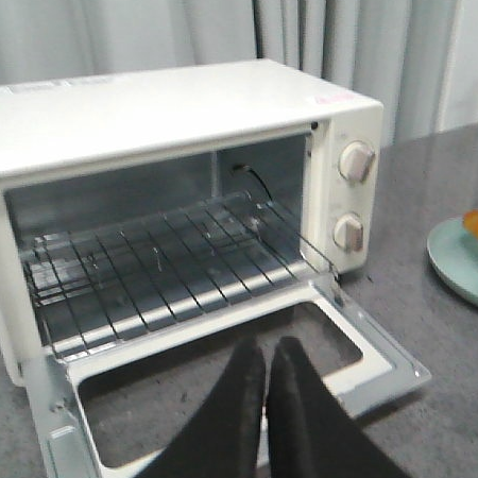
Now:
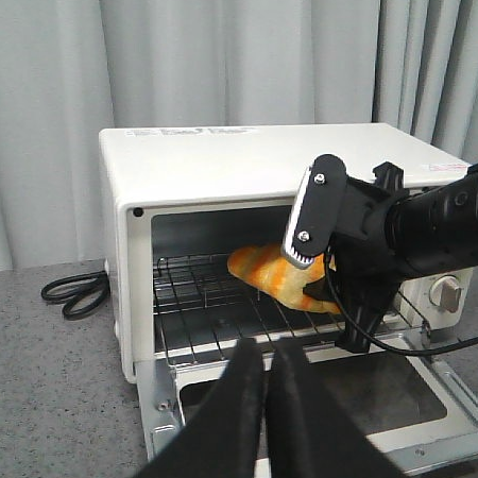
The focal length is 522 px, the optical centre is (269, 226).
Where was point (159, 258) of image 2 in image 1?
[35, 240]
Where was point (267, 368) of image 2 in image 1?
[171, 345]
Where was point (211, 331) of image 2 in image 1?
[105, 315]
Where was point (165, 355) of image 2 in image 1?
[51, 349]
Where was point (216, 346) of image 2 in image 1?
[111, 331]
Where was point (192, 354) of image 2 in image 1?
[84, 343]
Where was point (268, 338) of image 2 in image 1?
[170, 312]
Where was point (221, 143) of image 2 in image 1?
[87, 100]
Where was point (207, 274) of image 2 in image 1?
[94, 251]
